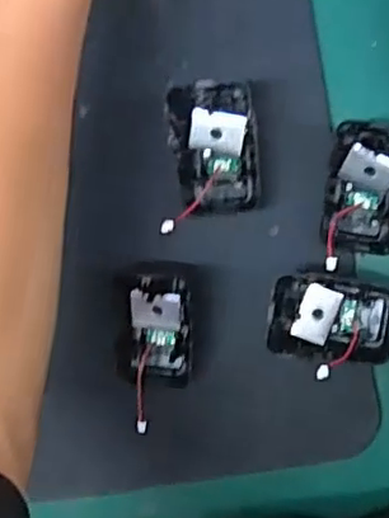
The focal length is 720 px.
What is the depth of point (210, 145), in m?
0.363
